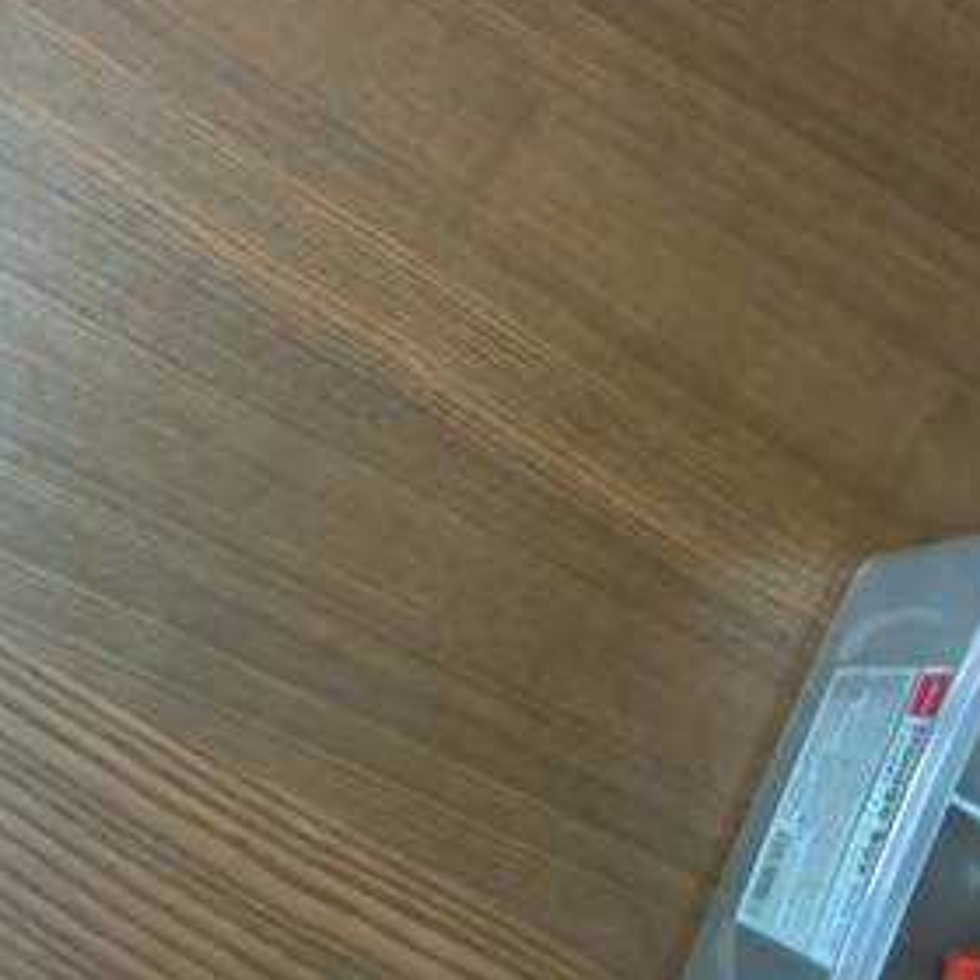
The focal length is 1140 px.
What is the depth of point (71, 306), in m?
0.318
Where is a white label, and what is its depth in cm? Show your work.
Position in the image: (852, 764)
Opposite edges: (782, 944), (895, 668)
Size in the image = √((895 − 782)² + (944 − 668)²) = 298 px
Real size ≈ 7.9 cm
Depth = focal length × real size ÷ size in the image = 1140 × 7.9 ÷ 298 = 30.2 cm
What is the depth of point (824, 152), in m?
0.363
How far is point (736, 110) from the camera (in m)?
0.357
